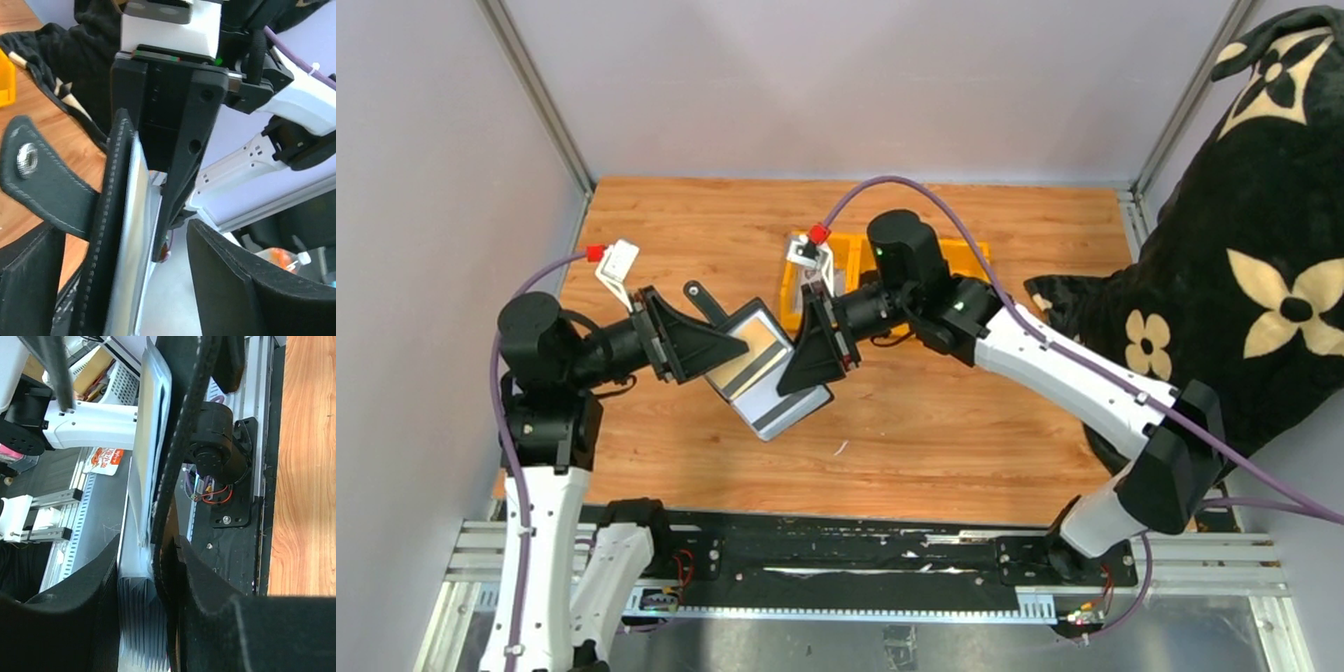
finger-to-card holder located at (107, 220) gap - 0.043 metres
